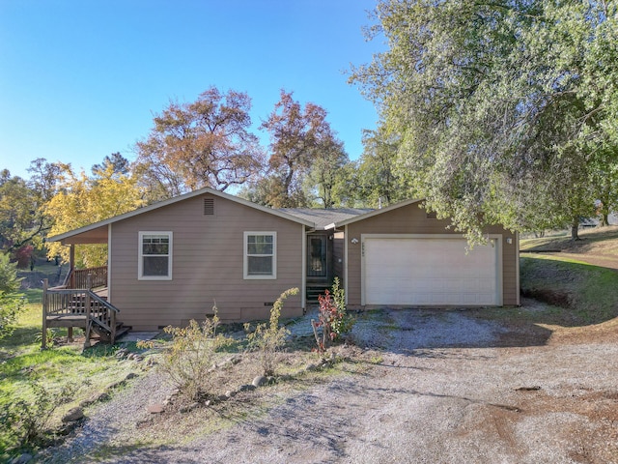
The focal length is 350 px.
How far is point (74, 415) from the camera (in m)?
4.369
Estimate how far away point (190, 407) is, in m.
4.379
